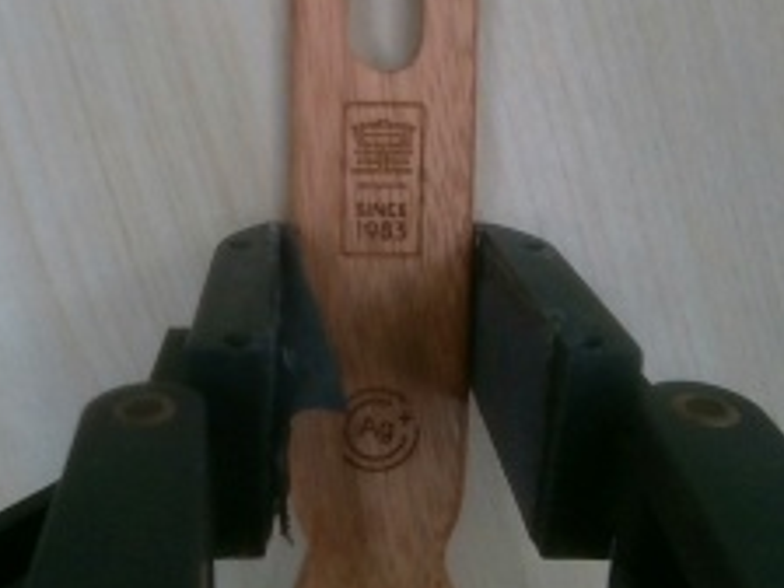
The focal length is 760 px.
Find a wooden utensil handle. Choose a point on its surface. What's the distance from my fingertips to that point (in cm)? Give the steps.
Where the fingertips would meet: pixel (366, 278), depth ≈ 11.2 cm
Wooden utensil handle: pixel (383, 78), depth ≈ 9.0 cm
Forward = object depth - fingertip depth = 9.0 - 11.2 = -2.2 cm
Right of the fingertips ≈ 0.0 cm
Down from the fingertips ≈ -2.5 cm
Straight-line distance = √(forward² + right² + down²) = √((-2.2)² + 0.0² + (-2.5)²) = 3.3 cm
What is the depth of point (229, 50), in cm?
11.2
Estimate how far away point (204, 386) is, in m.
0.073
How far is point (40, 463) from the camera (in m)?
0.120
